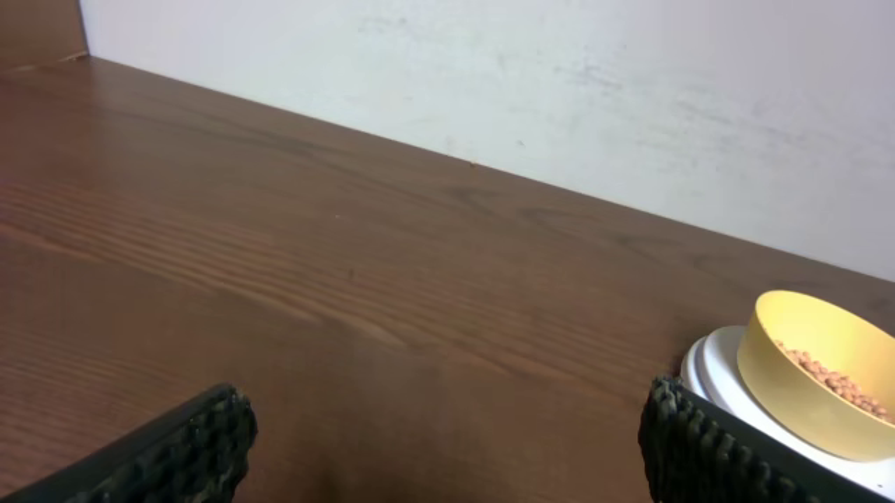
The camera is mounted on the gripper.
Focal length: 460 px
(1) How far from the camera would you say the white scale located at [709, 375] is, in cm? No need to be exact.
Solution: Approximately 31 cm.
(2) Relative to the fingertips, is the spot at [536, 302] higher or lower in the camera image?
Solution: The spot at [536, 302] is higher in the camera image.
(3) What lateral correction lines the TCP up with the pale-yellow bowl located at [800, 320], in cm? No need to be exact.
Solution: It comes to 26 cm right.
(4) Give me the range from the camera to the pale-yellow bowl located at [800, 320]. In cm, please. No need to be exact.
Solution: It's 34 cm away.
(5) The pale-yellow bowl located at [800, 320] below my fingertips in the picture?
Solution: No.
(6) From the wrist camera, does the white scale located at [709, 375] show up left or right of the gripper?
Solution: right
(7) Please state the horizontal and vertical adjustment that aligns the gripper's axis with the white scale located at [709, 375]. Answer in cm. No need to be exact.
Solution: Shift 18 cm right and 14 cm down.
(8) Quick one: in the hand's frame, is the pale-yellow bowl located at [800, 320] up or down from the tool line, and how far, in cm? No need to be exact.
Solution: You'd move 12 cm down.
